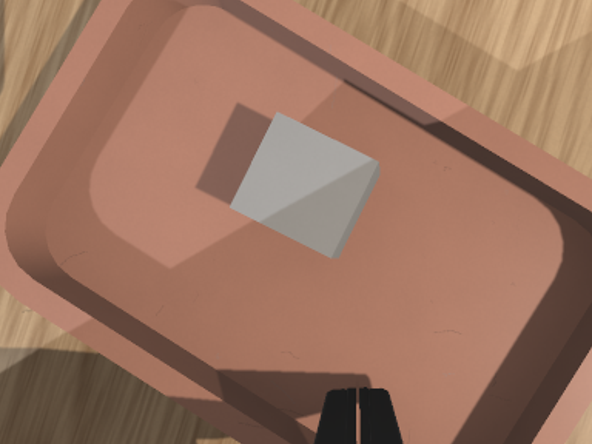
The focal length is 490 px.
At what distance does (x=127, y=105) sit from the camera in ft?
0.49

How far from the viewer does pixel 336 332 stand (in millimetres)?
133

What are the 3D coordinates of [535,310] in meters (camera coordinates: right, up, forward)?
(0.064, -0.024, 0.123)

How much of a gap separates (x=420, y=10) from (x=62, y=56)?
103mm

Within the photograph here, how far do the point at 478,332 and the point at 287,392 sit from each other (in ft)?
0.18

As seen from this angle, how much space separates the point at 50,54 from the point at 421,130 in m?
0.11

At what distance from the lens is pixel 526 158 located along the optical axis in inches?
4.45

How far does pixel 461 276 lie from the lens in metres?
0.13

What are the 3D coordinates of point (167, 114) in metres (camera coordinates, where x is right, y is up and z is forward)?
(-0.035, 0.029, 0.147)

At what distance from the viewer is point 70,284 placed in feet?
0.47

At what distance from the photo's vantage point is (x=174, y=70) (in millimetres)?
147

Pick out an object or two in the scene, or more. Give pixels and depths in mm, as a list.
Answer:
- block (307, 185): 119 mm
- tray (272, 324): 137 mm

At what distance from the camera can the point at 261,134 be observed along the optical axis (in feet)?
0.46

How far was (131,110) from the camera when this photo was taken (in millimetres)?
149
